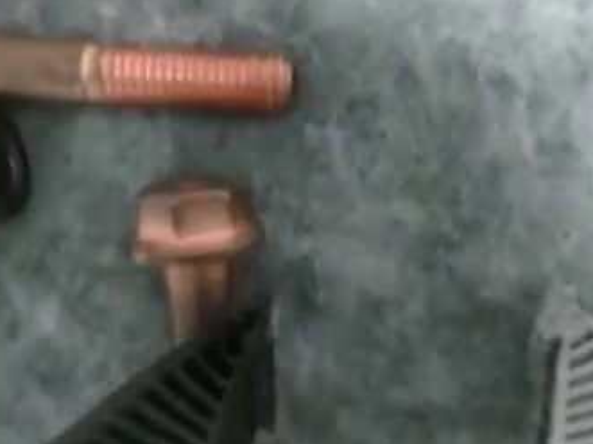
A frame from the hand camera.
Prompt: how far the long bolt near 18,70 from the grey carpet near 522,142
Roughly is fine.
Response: roughly 3 in

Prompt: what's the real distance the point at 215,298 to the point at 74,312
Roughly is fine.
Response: roughly 1 in

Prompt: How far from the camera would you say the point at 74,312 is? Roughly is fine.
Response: roughly 5 in

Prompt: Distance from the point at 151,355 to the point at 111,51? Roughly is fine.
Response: roughly 2 in

